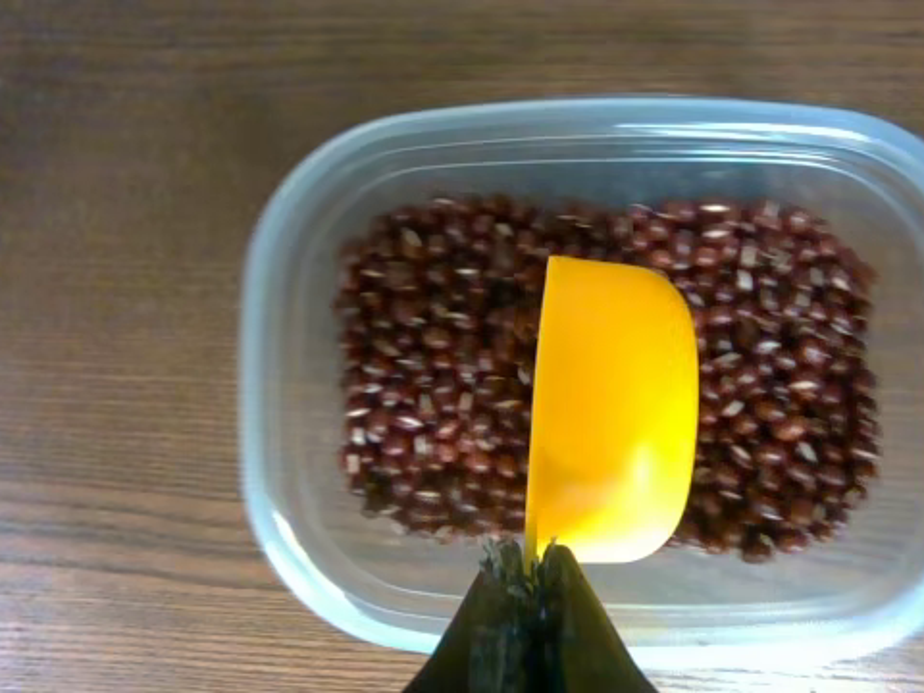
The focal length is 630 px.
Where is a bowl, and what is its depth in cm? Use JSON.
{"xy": [680, 586], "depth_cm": 16.2}
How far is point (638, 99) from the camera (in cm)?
13.4
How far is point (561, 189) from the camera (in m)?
0.155
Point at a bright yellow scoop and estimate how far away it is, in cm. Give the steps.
Position in the image: (615, 397)
Endpoints: (604, 560), (625, 267)
Apparent size = sqrt((625 - 604)^2 + (560 - 267)^2) = 294 px
Actual size: about 5.5 cm
Depth = focal length * actual size / apparent size = 630 * 5.5 / 294 = 11.8 cm
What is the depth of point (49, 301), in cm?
21.5
